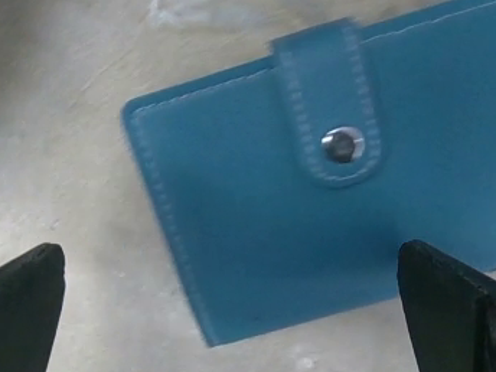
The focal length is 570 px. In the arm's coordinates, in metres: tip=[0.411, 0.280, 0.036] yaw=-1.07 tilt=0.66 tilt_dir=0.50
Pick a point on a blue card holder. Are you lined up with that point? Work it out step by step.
Blue card holder: pixel (339, 185)
Where the gripper would land if lowered vertically: (228, 247)
Gap right in the picture ≈ 0.029 m
Gap up in the picture ≈ 0.017 m
Picture right, in the arm's axes = (cos(yaw), sin(yaw)) = (cos(-1.07), sin(-1.07)) = (0.480, -0.877)
Picture up, in the arm's axes = (-sin(yaw), cos(yaw)) = (0.877, 0.480)
Move = gap right · picture right + gap up · picture up = 0.029 · (0.480, -0.877) + 0.017 · (0.877, 0.480) = (0.029, -0.017) m
New position = tip + move = (0.411, 0.280) + (0.029, -0.017) = (0.440, 0.263) m
Distance to move = √(0.029² + (-0.017)²) = 0.034 m
Lined up (within 0.02 m)? 0.034 ≥ 0.02, so no
